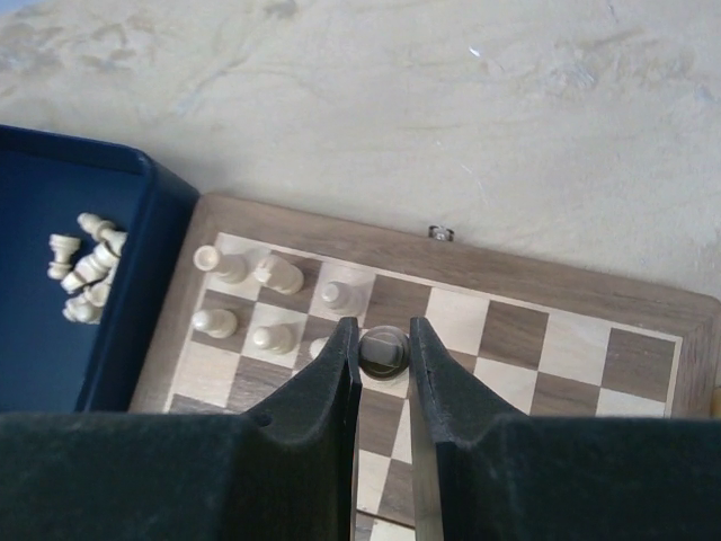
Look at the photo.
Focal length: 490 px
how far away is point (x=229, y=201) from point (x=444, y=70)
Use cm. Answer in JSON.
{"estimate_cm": 15.6}
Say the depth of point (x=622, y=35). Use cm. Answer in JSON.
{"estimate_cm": 29.1}
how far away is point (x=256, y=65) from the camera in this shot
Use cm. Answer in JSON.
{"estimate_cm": 33.3}
